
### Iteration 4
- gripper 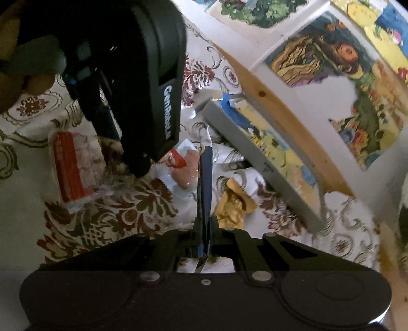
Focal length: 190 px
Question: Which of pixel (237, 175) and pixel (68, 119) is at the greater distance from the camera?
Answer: pixel (237, 175)

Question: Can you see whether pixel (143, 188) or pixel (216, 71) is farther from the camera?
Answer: pixel (216, 71)

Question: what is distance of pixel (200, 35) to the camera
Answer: approximately 0.395 m

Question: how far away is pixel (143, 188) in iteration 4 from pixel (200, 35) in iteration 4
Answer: approximately 0.421 m


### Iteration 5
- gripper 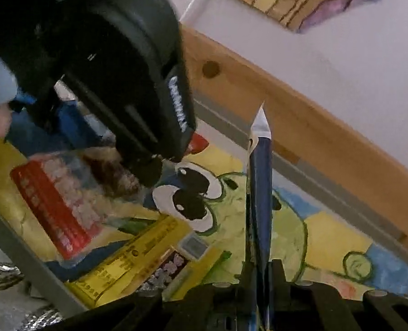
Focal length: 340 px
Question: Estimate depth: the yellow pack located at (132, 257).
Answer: approximately 0.188 m


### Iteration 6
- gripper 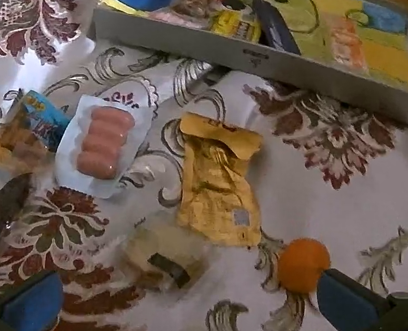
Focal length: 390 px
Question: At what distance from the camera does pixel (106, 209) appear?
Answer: approximately 0.277 m

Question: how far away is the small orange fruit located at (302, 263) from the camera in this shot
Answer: approximately 0.240 m

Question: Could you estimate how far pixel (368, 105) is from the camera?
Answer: approximately 0.334 m

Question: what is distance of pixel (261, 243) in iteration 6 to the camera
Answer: approximately 0.276 m


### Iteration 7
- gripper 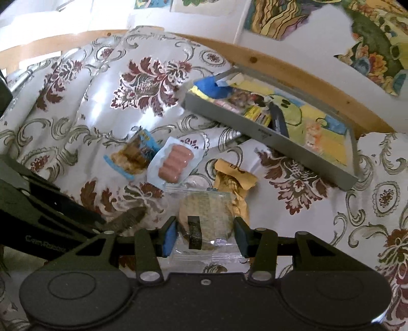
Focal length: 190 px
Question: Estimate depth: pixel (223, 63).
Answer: approximately 0.439 m


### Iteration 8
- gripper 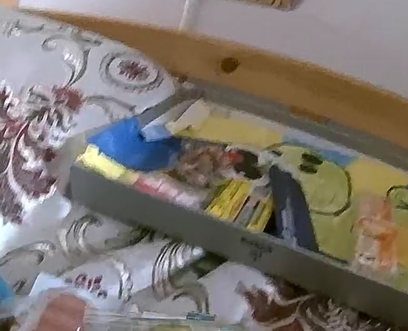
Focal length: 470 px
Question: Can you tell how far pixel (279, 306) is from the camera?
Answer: approximately 0.316 m

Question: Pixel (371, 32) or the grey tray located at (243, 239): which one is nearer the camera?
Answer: the grey tray located at (243, 239)


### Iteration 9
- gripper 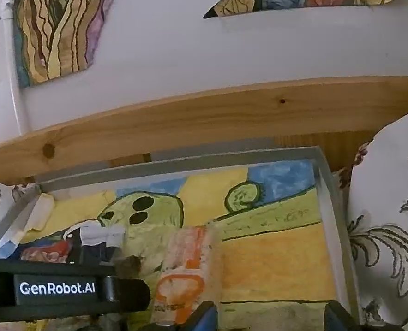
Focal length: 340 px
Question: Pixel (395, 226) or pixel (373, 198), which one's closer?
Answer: pixel (395, 226)

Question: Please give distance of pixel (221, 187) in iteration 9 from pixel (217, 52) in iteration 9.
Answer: approximately 0.165 m

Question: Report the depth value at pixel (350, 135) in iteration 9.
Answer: approximately 0.321 m

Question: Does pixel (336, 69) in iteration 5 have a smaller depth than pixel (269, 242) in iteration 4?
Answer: no

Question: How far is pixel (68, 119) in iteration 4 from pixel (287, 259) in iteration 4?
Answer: approximately 0.212 m

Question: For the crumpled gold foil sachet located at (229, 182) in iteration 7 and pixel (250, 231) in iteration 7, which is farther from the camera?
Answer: the crumpled gold foil sachet located at (229, 182) in iteration 7

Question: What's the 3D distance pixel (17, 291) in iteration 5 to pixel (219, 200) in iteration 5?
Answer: approximately 0.184 m

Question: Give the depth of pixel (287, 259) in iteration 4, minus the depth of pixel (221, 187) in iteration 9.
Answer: -0.284 m

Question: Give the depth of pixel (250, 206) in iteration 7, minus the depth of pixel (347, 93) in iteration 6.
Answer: -0.072 m

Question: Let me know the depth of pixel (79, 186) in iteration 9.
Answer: approximately 0.406 m

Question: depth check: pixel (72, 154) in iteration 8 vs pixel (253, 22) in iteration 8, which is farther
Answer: pixel (253, 22) in iteration 8

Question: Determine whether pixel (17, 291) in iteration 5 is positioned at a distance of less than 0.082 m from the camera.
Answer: no

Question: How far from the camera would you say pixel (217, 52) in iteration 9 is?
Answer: approximately 0.398 m

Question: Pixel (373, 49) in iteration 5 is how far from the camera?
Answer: approximately 0.347 m

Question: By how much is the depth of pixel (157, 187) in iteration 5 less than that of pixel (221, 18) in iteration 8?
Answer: 0.351 m

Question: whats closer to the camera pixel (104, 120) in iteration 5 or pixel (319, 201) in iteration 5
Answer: pixel (104, 120) in iteration 5

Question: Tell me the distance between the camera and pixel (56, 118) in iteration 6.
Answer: approximately 0.317 m

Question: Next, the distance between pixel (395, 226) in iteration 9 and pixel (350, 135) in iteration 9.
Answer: approximately 0.147 m

